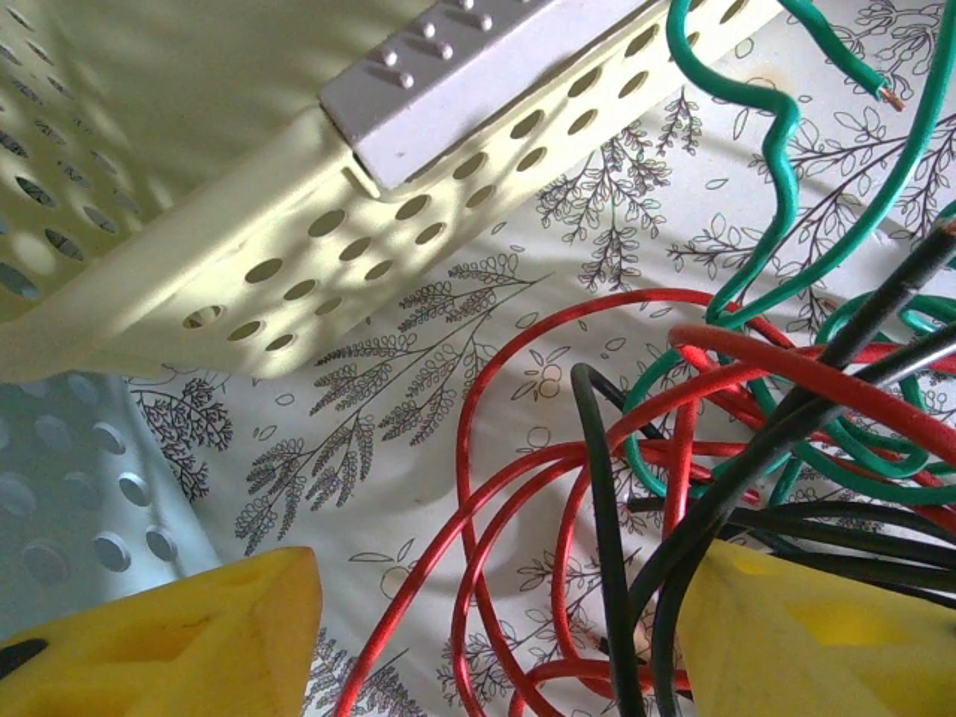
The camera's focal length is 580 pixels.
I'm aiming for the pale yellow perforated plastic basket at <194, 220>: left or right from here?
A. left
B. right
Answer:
A.
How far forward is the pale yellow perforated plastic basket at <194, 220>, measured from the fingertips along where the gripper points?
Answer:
0.010 m
